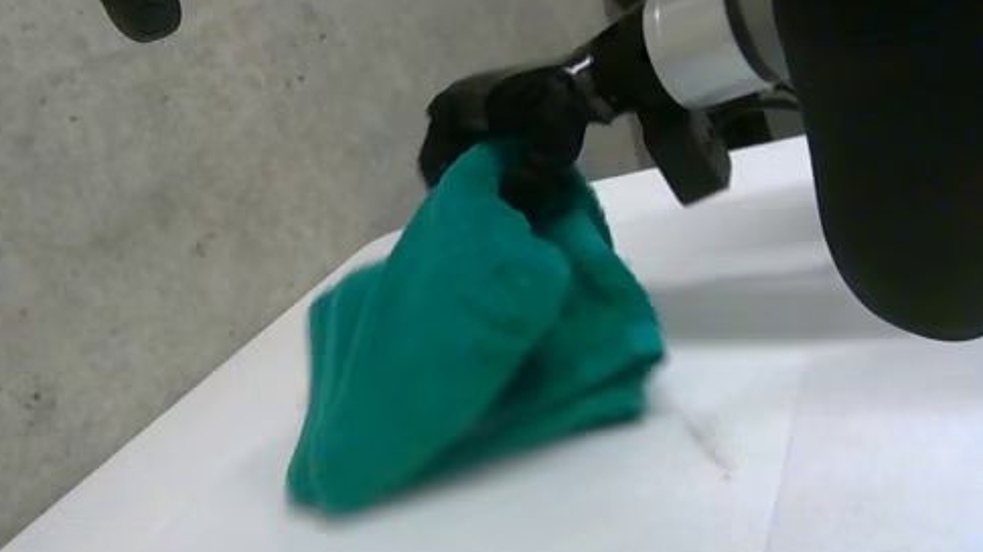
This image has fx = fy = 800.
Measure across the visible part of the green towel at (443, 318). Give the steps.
True span ≈ 13.5 cm
Endpoints: (412, 223), (490, 457)
Span in the image = √((490 - 412)² + (457 - 223)²) = 247 px
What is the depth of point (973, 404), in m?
0.324
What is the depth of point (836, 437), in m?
0.338
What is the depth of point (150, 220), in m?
0.730
